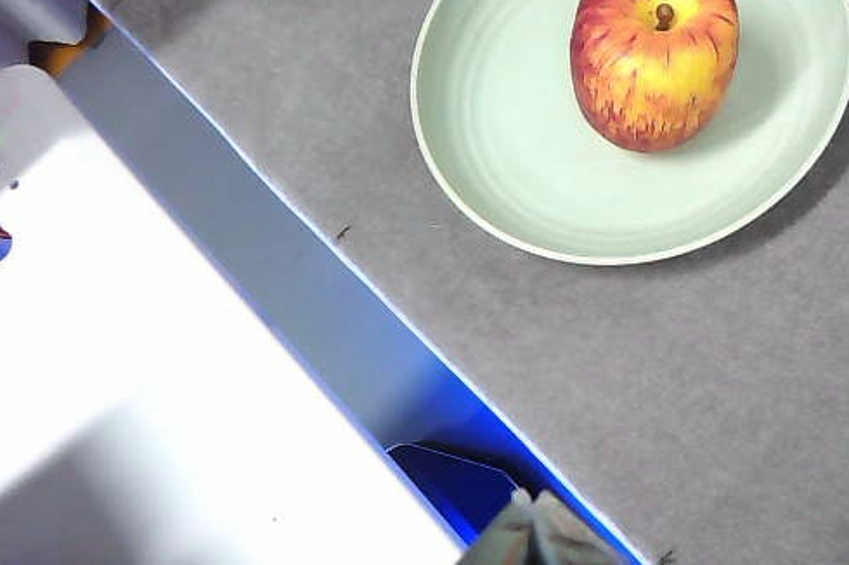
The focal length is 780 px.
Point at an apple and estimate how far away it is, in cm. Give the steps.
Location: (655, 23)
Edges: (570, 53), (737, 53)
Apparent span = 737 - 570 = 167 px
Actual span ~ 6.6 cm
Depth = focal length * actual span / apparent span = 780 * 6.6 / 167 = 30.8 cm
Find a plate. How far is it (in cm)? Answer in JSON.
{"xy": [510, 146], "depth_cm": 37.5}
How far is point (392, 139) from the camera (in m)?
0.396
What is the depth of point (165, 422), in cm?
38.9
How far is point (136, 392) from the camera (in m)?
0.397
